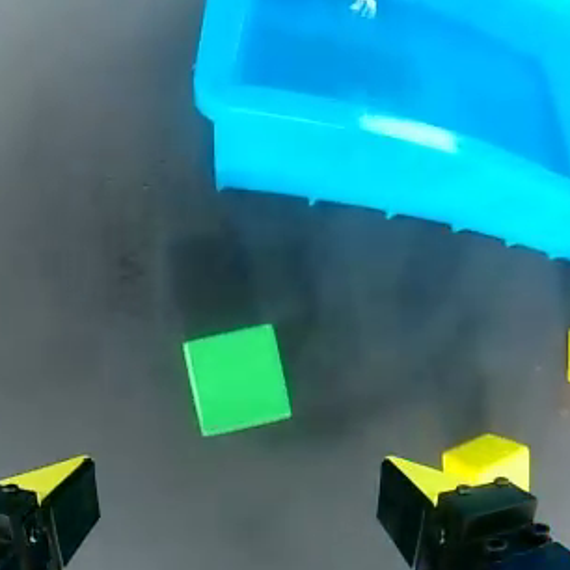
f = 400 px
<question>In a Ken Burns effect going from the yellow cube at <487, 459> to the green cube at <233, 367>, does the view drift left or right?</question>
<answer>left</answer>
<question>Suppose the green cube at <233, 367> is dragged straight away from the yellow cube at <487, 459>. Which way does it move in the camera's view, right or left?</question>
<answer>left</answer>
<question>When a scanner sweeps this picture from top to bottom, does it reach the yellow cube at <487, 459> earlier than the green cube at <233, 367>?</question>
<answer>no</answer>
